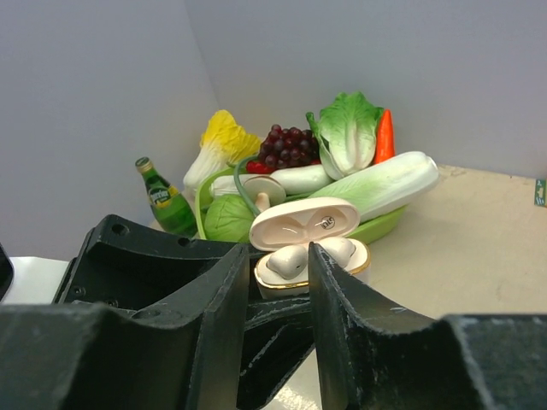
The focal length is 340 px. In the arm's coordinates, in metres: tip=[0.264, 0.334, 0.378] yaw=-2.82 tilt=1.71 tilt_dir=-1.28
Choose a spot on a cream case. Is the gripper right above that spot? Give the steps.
Cream case: pixel (312, 219)
Where the gripper would land: (280, 259)
Gap right in the image ≈ 0.017 m
Gap up in the image ≈ 0.014 m
Image right, in the arm's axes = (cos(yaw), sin(yaw)) = (cos(-2.82), sin(-2.82)) = (-0.949, -0.316)
Image up, in the arm's axes = (-sin(yaw), cos(yaw)) = (0.316, -0.949)
Move = gap right × image right + gap up × image up = 0.017 × (-0.949, -0.316) + 0.014 × (0.316, -0.949) = (-0.012, -0.019) m
Goal = tip + move = (0.264, 0.334) + (-0.012, -0.019) = (0.252, 0.315) m
Distance to move = √((-0.012)² + (-0.019)²) = 0.022 m
Lined up (within 0.02 m)? 0.022 ≥ 0.02, so no
